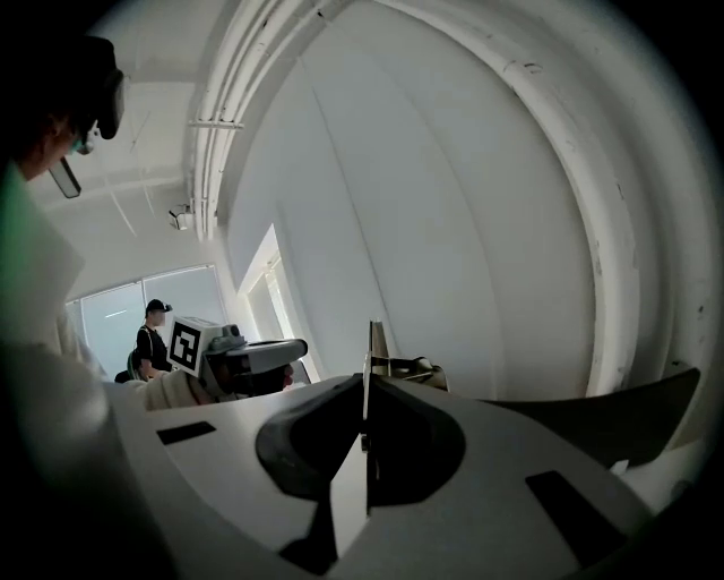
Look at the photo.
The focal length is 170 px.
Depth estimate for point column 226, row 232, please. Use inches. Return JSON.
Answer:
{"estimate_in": 84.6}
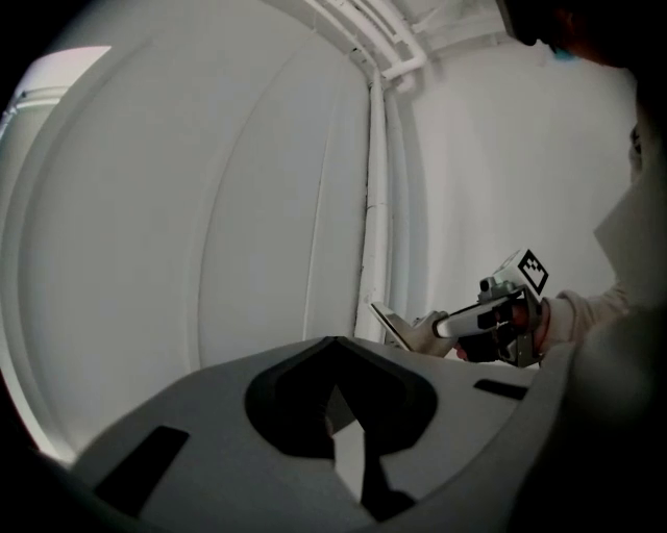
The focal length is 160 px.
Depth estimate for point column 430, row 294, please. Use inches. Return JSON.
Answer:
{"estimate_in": 31.6}
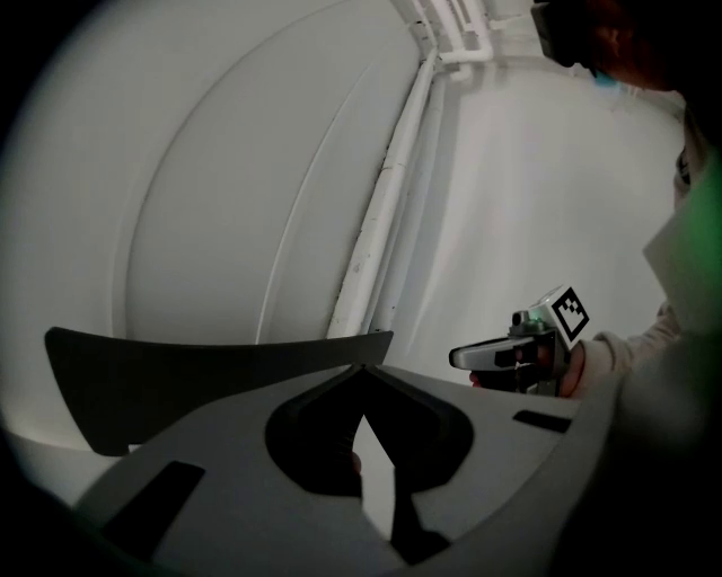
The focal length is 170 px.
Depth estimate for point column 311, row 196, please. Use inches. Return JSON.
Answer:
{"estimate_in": 14.2}
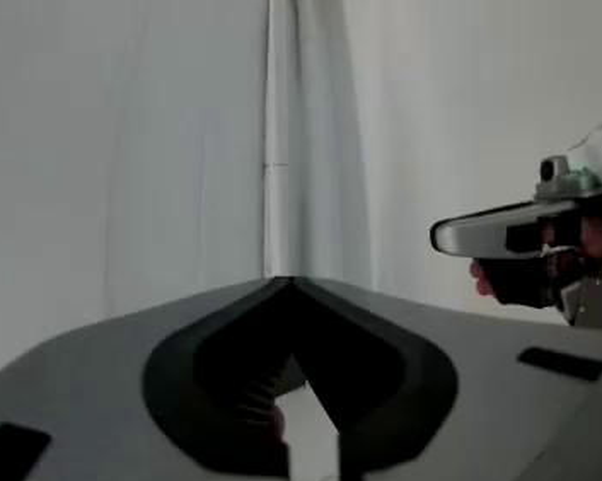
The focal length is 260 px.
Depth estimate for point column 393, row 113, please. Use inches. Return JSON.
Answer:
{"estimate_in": 38.5}
